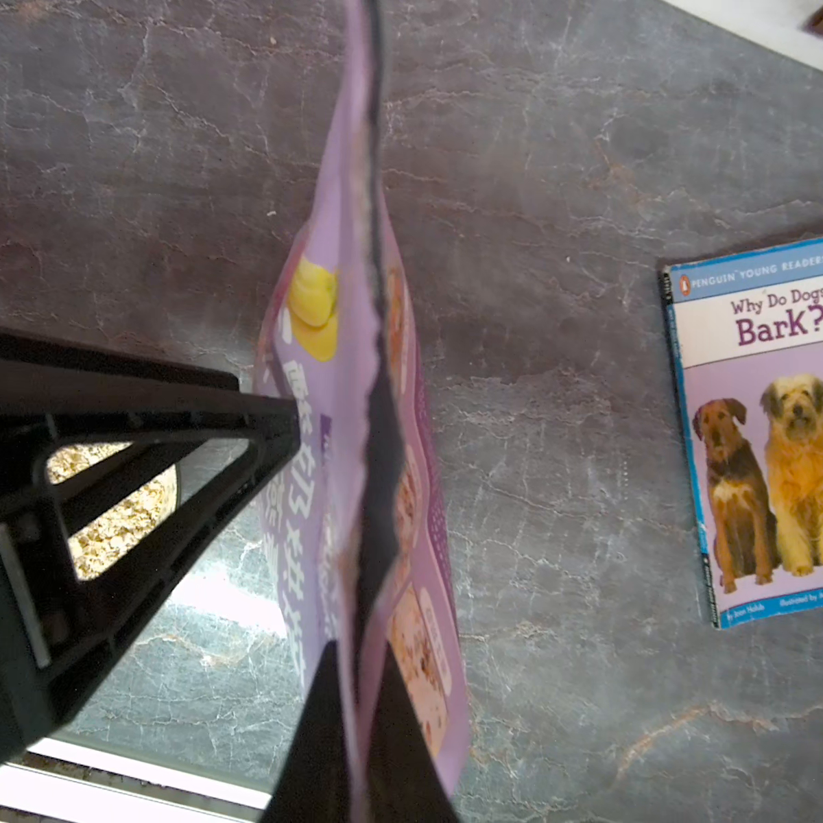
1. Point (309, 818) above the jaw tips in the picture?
No
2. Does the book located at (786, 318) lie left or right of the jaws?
Right
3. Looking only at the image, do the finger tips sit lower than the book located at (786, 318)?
Yes
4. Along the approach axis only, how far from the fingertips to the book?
23.8 centimetres
